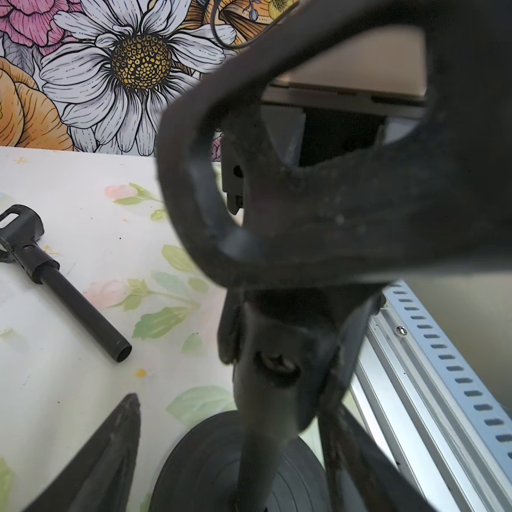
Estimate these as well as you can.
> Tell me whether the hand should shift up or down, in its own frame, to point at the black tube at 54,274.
Down
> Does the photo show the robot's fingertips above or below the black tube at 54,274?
Below
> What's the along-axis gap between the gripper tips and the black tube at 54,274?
16.6 cm
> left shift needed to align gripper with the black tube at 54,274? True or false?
True
